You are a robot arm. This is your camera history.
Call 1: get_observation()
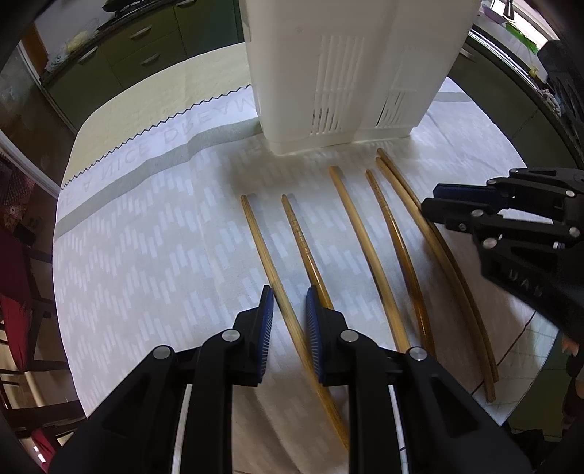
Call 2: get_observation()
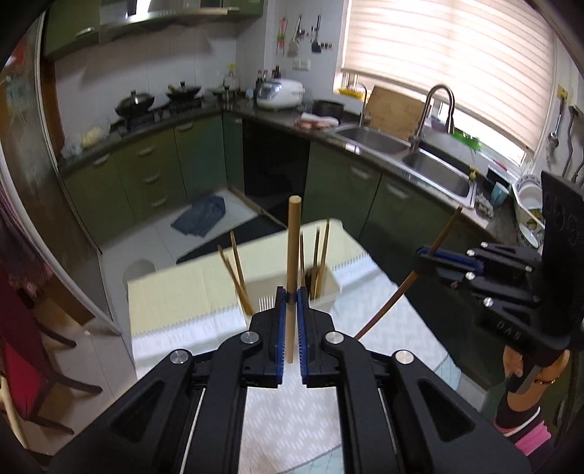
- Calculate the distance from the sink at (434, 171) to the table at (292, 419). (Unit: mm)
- The distance is about 1087 mm.
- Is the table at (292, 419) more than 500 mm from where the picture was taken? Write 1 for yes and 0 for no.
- 0
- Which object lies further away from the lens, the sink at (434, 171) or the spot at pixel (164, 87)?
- Farther: the spot at pixel (164, 87)
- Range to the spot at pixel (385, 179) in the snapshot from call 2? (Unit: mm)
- About 837 mm from the camera.
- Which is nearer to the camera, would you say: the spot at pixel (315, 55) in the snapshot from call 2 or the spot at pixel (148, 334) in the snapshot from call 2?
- The spot at pixel (148, 334) in the snapshot from call 2 is in front.
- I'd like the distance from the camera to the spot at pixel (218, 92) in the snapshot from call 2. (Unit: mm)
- Somewhere near 1530 mm.
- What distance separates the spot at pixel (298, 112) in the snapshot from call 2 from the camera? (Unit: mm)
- About 1293 mm.
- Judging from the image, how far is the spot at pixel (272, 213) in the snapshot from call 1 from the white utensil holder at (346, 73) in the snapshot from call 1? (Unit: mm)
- Roughly 98 mm in a straight line.
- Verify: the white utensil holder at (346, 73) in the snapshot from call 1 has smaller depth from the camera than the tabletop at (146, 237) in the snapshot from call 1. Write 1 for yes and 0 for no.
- 1
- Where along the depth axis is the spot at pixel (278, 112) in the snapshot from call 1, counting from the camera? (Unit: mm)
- Approximately 115 mm.
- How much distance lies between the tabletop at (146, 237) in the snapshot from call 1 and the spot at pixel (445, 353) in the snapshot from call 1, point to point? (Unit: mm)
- It's about 224 mm.
